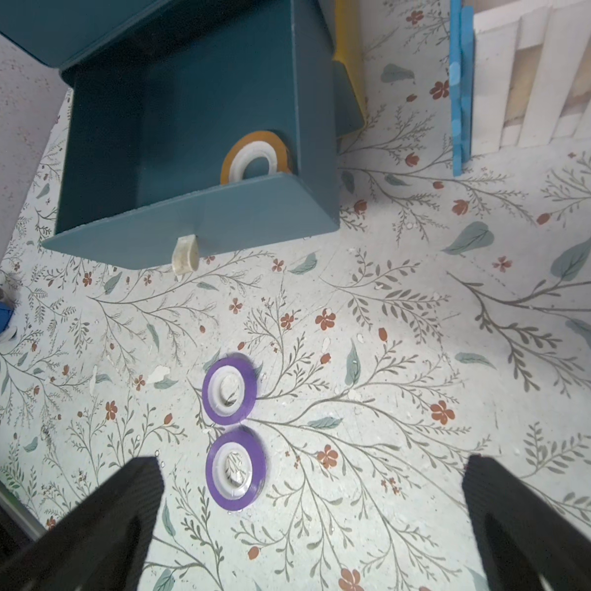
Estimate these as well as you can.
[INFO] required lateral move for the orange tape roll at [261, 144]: Left.
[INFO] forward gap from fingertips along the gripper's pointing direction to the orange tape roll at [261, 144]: 185 mm.
